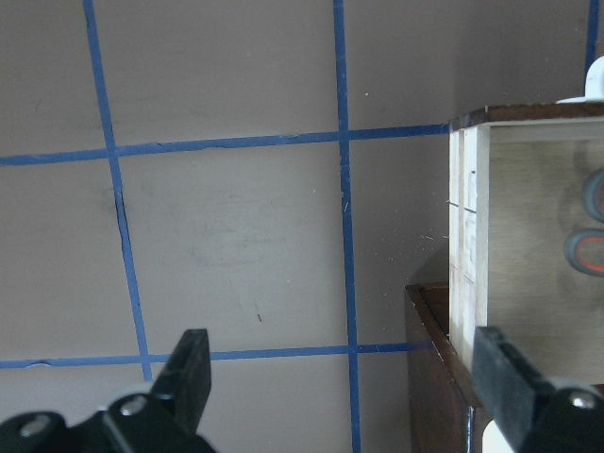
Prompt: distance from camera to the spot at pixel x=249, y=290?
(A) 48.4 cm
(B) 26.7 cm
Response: A

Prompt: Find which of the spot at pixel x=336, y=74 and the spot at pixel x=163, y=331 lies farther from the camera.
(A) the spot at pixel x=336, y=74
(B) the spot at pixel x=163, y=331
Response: B

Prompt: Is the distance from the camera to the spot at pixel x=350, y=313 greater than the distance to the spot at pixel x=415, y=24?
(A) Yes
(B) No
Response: A

